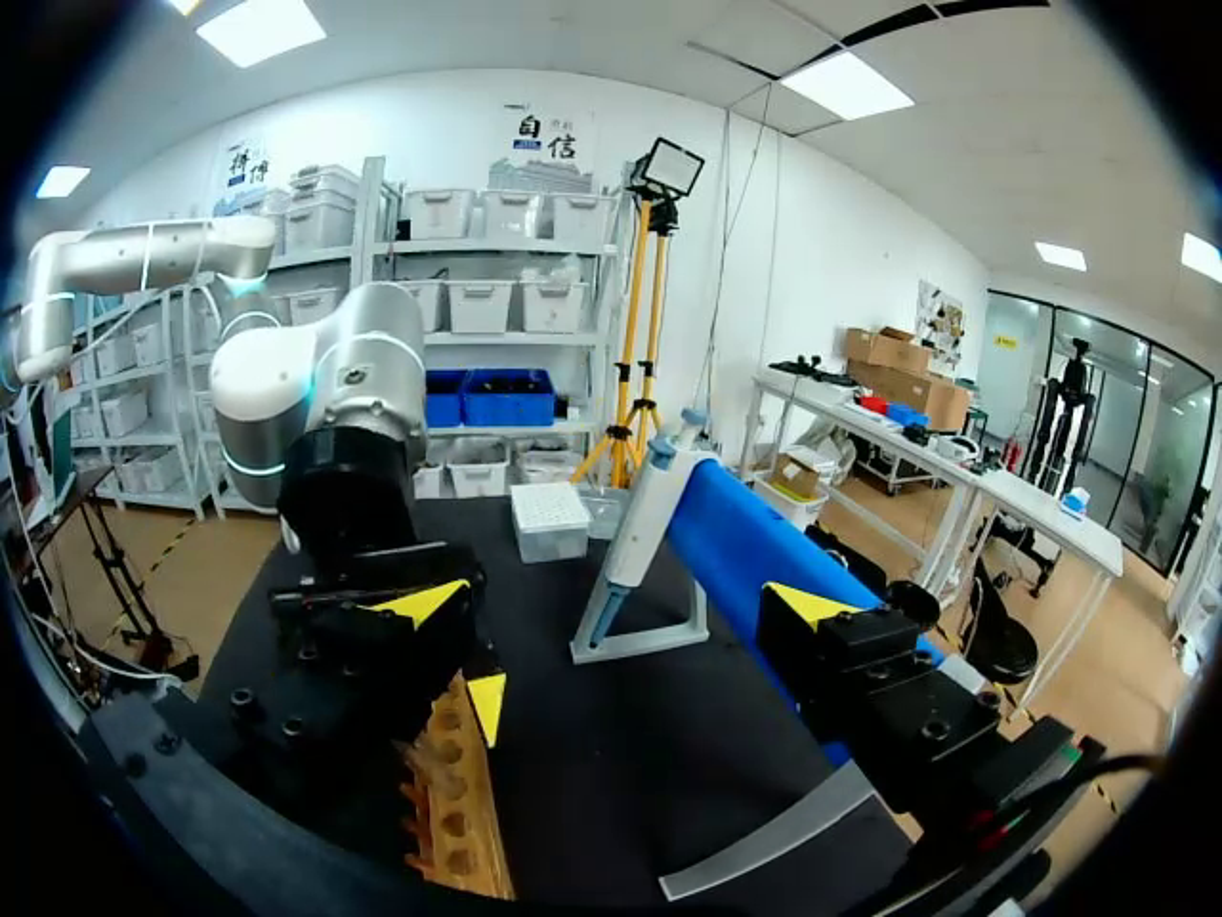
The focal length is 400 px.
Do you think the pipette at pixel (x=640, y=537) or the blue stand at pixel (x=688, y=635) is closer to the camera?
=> the pipette
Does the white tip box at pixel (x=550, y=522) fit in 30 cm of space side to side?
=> yes
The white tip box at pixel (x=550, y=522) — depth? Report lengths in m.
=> about 0.561 m
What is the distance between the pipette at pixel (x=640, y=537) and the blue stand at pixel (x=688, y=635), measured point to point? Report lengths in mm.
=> about 224 mm
